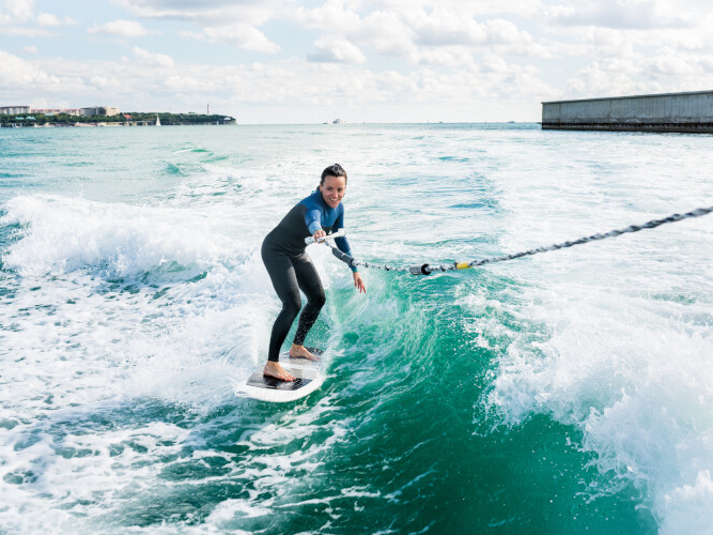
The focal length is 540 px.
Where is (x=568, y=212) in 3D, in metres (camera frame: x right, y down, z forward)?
(5.65, -1.47, 14.57)

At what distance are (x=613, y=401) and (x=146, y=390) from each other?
480 centimetres

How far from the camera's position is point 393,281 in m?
8.91

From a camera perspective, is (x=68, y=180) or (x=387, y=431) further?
(x=68, y=180)

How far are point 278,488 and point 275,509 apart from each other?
25 centimetres

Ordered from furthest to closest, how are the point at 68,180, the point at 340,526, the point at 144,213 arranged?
the point at 68,180 > the point at 144,213 > the point at 340,526

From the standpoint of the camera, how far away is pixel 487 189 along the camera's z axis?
739 inches

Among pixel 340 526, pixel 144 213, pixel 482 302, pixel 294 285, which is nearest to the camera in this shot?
pixel 340 526

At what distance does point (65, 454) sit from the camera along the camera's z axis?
484 cm

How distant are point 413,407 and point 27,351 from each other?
5.16 metres

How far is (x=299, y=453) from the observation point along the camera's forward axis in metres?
4.86

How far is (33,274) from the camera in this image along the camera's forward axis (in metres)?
11.0

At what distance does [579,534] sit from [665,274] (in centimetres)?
629

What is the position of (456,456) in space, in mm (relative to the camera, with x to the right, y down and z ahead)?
(865, 1624, 4691)

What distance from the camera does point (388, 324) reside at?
764 cm

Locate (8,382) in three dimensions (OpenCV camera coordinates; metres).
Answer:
(-4.00, 1.32, 6.21)

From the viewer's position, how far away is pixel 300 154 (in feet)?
133

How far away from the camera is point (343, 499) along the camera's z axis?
4.22 meters

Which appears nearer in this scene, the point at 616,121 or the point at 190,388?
the point at 190,388

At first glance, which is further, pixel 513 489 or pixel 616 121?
pixel 616 121

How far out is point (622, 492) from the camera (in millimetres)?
4139

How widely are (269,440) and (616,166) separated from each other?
953 inches

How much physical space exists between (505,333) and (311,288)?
2.42 metres
